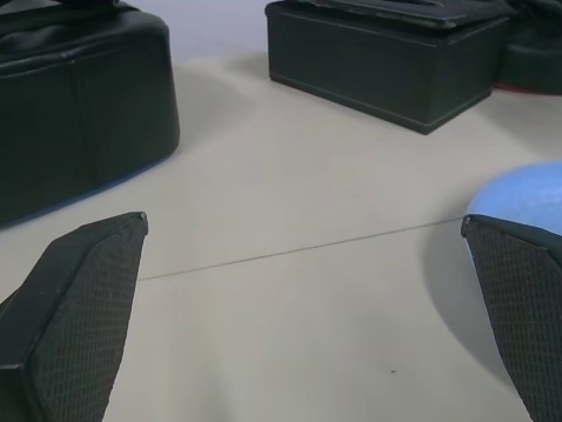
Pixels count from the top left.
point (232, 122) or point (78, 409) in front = point (78, 409)
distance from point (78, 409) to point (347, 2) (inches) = 15.9
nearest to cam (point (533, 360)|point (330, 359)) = point (533, 360)
